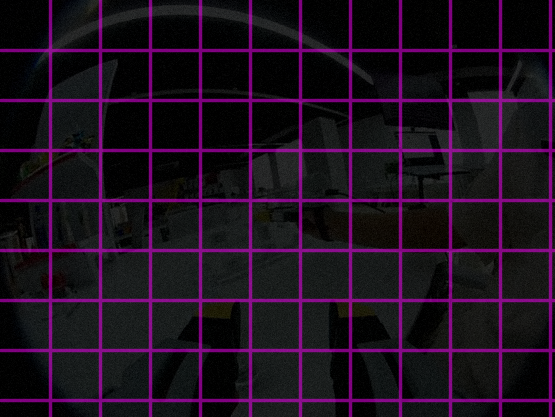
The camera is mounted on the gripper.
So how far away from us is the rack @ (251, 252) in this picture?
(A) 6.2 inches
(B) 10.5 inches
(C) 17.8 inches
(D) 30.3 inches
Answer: (C)
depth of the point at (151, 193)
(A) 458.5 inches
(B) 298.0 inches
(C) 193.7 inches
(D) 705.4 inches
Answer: (C)
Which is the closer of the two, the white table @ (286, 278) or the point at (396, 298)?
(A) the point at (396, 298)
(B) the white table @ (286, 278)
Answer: (A)
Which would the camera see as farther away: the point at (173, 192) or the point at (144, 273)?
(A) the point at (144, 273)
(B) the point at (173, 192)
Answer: (B)
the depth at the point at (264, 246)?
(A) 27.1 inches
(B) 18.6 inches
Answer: (B)
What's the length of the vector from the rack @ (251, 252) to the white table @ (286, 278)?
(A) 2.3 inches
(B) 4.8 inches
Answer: (B)
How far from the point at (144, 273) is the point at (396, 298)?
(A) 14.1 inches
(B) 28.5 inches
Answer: (B)
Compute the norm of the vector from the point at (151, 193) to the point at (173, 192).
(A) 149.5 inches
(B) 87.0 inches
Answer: (A)
